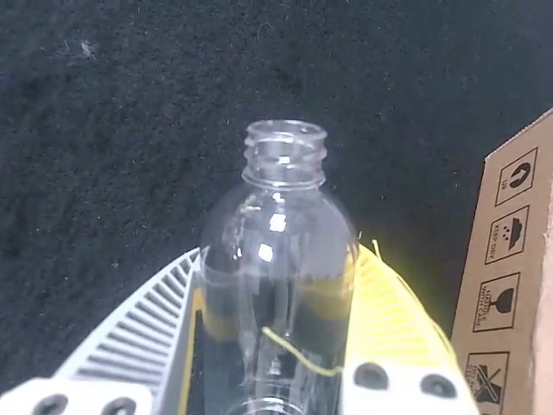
> Tell me the distance between the camera and pixel (106, 127). (in inches)
The camera is 7.3 in from pixel (106, 127).
> How much distance lies between pixel (234, 35) and pixel (377, 190), point to point in inches?
It's about 4.6 in.
> At what distance from the camera does pixel (463, 79) appear in inches?
It's roughly 9.4 in from the lens.
